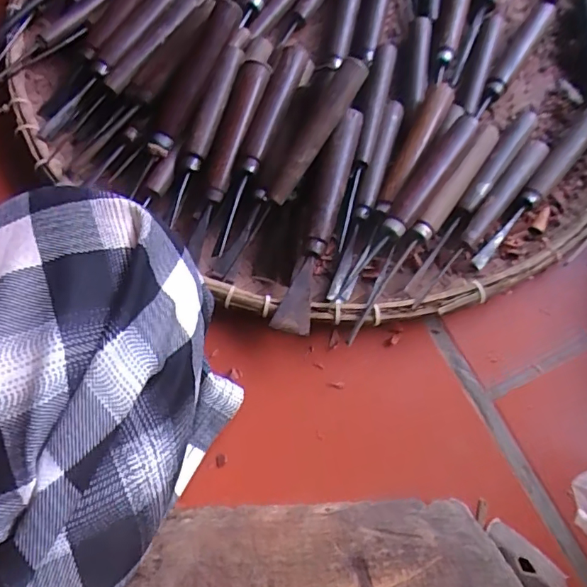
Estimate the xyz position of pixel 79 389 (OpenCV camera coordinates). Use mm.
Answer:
(-91, 41, 216)

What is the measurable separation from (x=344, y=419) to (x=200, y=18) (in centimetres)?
33.0

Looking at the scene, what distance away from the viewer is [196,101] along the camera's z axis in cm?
37.9

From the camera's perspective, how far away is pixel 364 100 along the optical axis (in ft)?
1.260

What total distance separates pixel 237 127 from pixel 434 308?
19.6 cm

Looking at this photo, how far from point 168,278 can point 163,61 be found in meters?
0.217

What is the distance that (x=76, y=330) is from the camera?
8.65 inches

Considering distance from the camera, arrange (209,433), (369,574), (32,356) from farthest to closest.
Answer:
(209,433) > (369,574) > (32,356)

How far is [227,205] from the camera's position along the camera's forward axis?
379 mm

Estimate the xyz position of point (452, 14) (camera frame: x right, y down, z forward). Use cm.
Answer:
(13.7, -24.0, 43.7)

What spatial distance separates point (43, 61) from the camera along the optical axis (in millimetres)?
406

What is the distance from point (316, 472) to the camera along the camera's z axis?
1.109ft

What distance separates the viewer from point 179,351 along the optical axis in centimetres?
25.8

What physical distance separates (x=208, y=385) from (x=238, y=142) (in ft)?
0.588

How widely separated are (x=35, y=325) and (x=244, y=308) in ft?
0.515

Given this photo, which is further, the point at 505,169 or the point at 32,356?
the point at 505,169

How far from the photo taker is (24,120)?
387mm

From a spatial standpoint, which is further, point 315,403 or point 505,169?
point 505,169

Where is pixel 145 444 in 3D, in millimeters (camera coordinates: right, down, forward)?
(-70, 72, 241)

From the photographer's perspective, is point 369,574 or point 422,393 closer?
point 369,574

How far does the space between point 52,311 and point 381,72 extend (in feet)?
1.004

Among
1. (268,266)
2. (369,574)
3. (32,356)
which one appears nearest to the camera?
(32,356)

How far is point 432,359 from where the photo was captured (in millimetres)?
364
